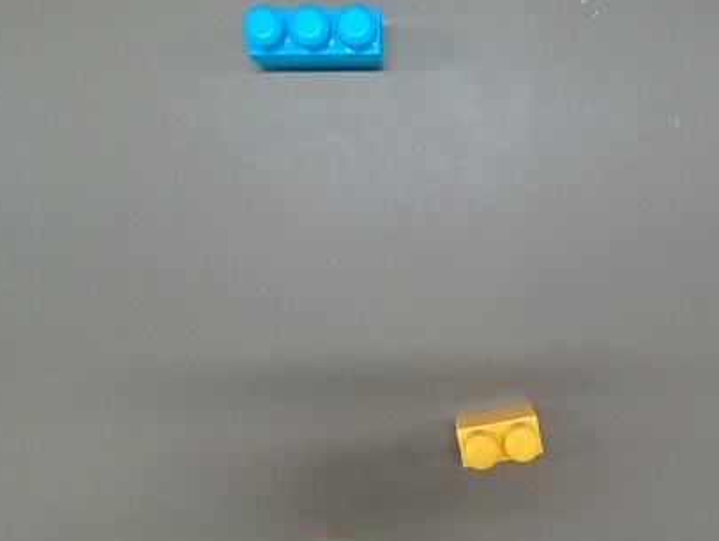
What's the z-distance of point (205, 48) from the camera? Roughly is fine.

Approximately 54 centimetres.

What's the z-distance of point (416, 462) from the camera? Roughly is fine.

Approximately 55 centimetres.

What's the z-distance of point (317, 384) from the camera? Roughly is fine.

Approximately 55 centimetres.

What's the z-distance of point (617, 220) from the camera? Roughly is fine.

Approximately 52 centimetres.

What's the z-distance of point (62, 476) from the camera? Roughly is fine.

Approximately 57 centimetres.

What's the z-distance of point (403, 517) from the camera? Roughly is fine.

Approximately 55 centimetres.

